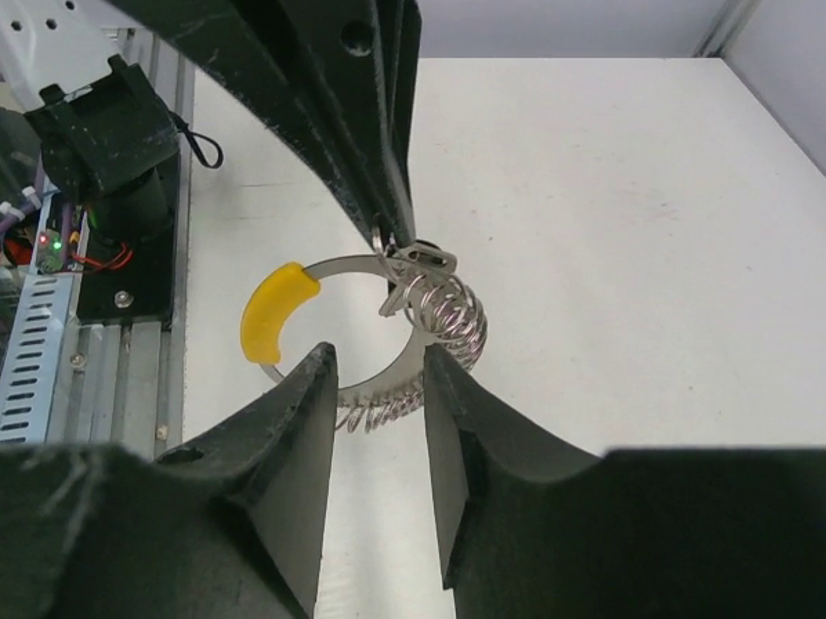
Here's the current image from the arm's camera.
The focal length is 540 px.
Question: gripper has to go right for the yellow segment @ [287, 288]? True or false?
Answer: false

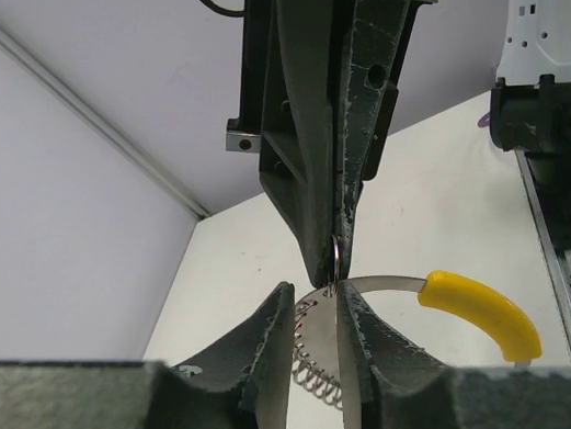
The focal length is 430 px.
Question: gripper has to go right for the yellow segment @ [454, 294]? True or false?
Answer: true

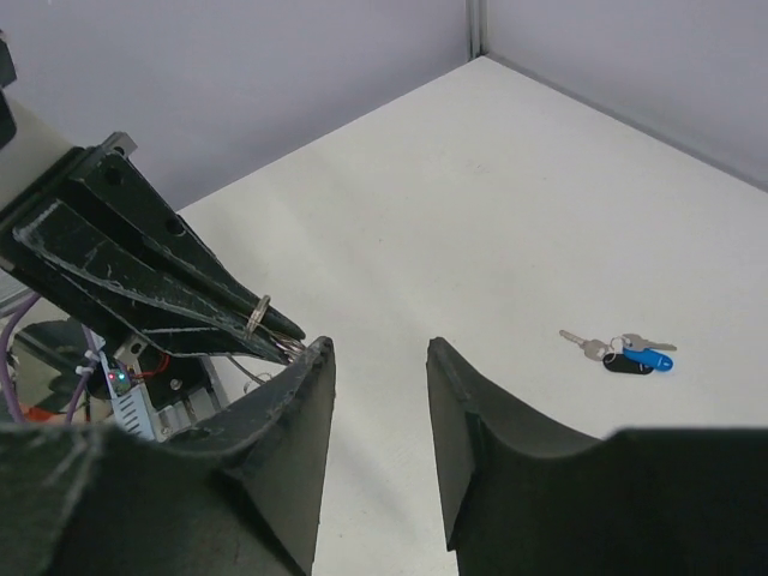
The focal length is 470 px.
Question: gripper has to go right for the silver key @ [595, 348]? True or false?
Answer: true

